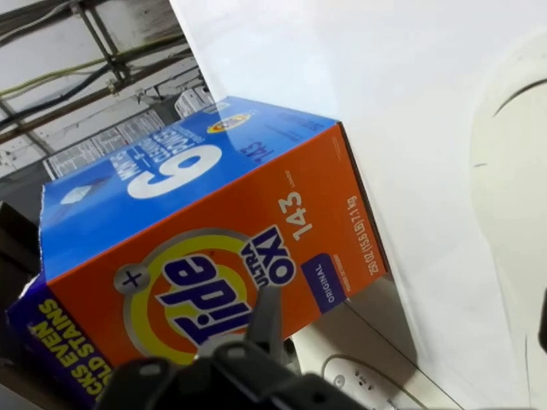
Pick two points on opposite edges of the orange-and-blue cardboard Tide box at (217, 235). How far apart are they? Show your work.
Real span ≈ 28.2 cm
Edges: (14, 332), (356, 170)
Span in pixels = sqrt((356 - 14)^2 + (332 - 170)^2) = 378 px
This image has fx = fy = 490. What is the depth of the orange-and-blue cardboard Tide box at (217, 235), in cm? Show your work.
Depth = focal length * real span / span in pixels = 490 * 28.2 / 378 = 36.6 cm
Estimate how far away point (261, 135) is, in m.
0.438
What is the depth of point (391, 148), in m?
0.351
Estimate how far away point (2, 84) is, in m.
1.932
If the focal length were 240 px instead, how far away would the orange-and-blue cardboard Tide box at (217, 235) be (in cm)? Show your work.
Depth = focal length * real span / span in pixels = 240 * 28.2 / 378 = 17.9 cm
